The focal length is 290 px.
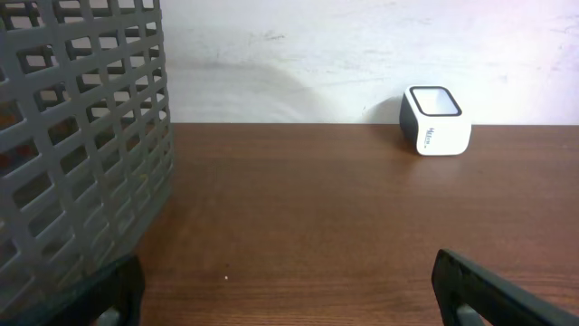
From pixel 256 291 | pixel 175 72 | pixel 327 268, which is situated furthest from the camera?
pixel 175 72

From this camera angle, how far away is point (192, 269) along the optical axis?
29.7 centimetres

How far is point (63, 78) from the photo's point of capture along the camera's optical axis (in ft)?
0.651

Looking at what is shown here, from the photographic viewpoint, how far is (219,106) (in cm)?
60.0

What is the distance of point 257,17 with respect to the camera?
0.516 metres

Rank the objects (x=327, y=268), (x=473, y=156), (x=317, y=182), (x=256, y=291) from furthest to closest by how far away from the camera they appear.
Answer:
(x=473, y=156) → (x=317, y=182) → (x=327, y=268) → (x=256, y=291)

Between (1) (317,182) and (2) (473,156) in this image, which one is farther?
(2) (473,156)

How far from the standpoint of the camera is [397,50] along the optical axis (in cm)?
54.1

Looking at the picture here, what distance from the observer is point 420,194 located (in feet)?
1.349

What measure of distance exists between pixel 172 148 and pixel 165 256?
146mm

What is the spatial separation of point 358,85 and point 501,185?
0.968 ft

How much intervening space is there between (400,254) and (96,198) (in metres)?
0.300

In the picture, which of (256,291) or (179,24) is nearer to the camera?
(256,291)

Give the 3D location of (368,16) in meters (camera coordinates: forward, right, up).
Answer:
(0.513, 0.138, 0.258)

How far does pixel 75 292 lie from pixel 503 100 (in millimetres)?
725

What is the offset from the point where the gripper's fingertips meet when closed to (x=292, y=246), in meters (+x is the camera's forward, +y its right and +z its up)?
(0.230, 0.004, -0.058)

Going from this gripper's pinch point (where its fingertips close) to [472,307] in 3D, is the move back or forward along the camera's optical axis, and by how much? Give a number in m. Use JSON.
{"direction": "back", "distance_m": 0.018}

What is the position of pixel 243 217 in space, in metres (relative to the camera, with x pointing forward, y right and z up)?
(0.365, -0.058, -0.067)

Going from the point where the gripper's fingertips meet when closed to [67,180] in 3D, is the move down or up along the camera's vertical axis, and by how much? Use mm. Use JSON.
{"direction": "up", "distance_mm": 21}

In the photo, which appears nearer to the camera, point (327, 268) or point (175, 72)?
point (327, 268)

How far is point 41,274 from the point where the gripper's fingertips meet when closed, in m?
0.197

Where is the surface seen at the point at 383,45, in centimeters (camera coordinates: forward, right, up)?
(53.7, 17.1, 21.7)

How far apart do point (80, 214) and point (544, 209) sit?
20.70 inches

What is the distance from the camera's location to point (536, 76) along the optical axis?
56.1 centimetres

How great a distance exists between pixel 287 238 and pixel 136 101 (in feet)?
0.710

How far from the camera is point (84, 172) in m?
0.227

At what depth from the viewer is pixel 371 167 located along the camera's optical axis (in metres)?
0.472
